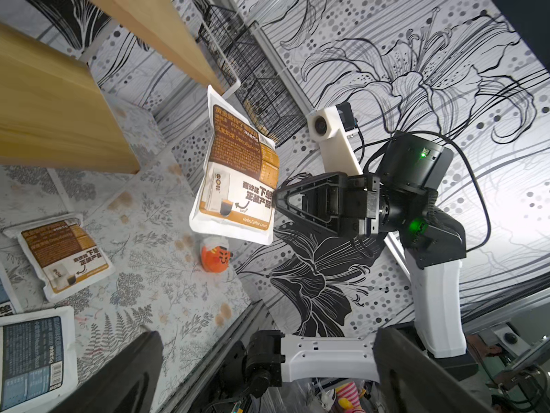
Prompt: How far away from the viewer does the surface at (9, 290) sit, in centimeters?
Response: The camera is 27.2 centimeters from the surface at (9, 290).

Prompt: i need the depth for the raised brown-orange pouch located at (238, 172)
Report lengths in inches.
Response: Close to 7.8 inches.

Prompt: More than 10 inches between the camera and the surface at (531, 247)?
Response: Yes.

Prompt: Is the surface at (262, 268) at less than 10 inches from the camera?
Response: No.

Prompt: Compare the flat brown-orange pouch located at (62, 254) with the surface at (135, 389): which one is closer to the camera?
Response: The surface at (135, 389) is the nearer one.

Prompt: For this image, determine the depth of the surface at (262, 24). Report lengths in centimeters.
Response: Roughly 76.1 centimeters.

